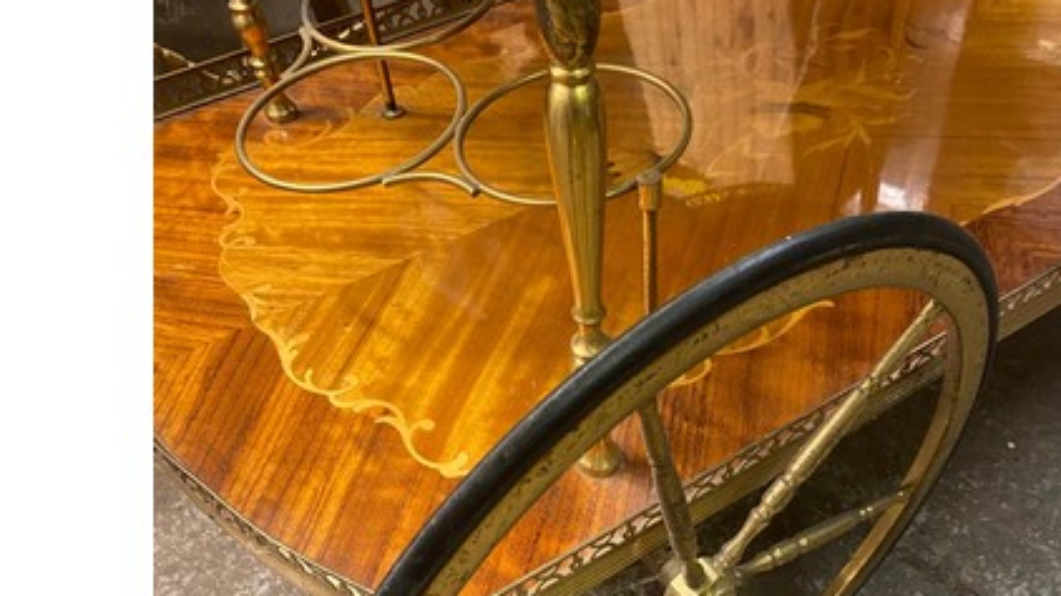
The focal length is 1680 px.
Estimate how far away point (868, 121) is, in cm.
75.0
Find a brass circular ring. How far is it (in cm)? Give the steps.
Pixel: (541, 76)
Edges: (456, 149), (690, 114)
Size in the image = √((690 - 456)² + (149 - 114)²) = 237 px
Real size ≈ 9.1 cm
Distance from the camera = focal length · real size / size in the image = 1680 · 9.1 / 237 = 64.5 cm
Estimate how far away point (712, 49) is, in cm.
79.5
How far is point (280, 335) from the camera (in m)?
0.68
